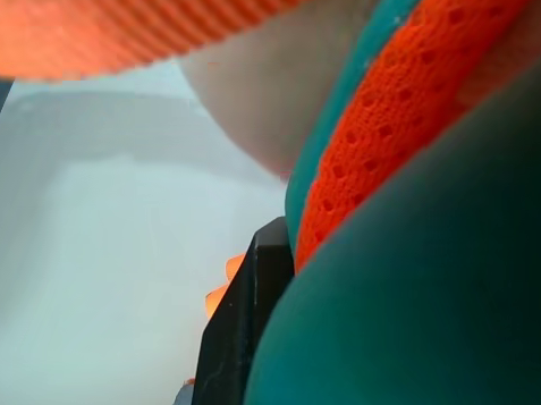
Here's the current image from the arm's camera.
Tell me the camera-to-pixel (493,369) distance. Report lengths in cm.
6.1
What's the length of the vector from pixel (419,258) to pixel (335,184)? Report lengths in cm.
1.6
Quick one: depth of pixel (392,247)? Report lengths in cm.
6.4
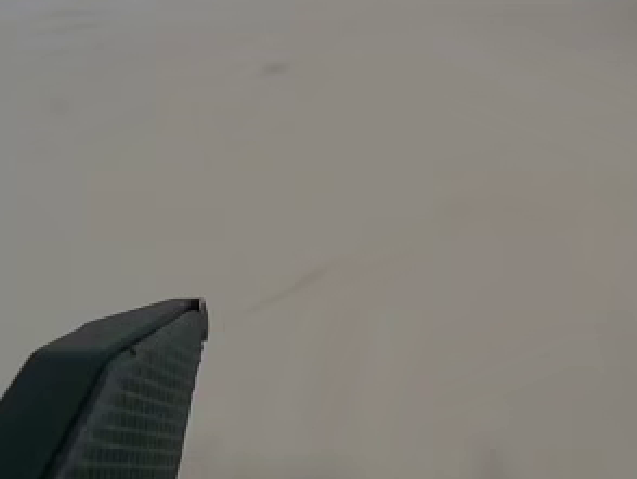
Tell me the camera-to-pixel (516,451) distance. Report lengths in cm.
19.3
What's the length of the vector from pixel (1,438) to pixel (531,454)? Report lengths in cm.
14.7
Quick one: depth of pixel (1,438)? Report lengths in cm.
7.0
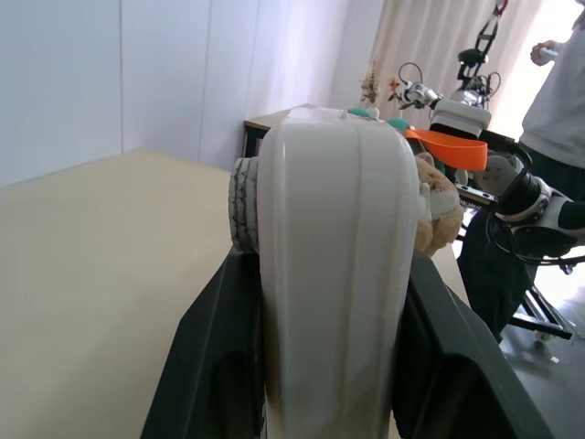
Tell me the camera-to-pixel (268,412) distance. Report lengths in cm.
7.1
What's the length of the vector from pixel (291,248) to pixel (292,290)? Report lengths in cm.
0.7
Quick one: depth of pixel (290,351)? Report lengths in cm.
6.3
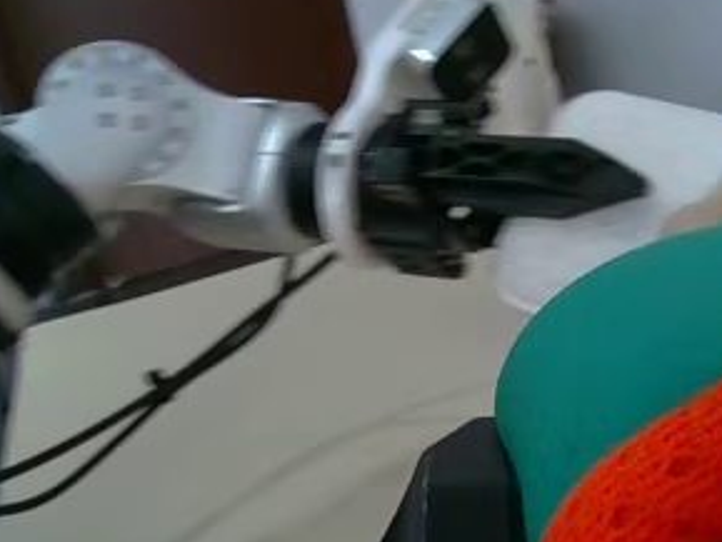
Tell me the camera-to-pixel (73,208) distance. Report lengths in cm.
39.2
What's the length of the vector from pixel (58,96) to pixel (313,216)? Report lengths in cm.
10.6
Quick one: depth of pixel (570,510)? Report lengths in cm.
6.2
